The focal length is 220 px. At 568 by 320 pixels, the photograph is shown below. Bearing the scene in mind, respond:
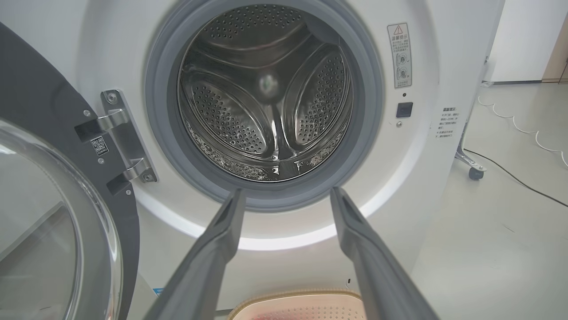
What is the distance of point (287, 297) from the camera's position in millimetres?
390

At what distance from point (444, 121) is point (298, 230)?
285 millimetres

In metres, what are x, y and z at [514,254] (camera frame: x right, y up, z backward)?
(0.661, -0.269, -0.581)

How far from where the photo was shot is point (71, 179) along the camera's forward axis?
0.156 metres

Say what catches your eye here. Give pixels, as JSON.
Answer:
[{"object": "white cord", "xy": [524, 129]}]

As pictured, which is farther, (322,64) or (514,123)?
(514,123)

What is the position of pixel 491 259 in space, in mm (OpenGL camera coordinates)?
(577, -277, -574)

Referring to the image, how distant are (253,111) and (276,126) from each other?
0.078 m

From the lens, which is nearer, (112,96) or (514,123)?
(112,96)

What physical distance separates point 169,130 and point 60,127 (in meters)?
0.112

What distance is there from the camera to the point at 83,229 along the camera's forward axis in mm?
199

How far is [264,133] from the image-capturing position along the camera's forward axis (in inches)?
23.85

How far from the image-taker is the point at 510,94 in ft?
6.274

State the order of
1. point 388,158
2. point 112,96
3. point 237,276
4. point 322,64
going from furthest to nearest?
point 322,64
point 237,276
point 388,158
point 112,96

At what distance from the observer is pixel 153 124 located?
11.29 inches

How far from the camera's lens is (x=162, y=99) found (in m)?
0.274

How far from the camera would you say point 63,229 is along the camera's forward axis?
19.4 cm

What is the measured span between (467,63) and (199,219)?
445mm
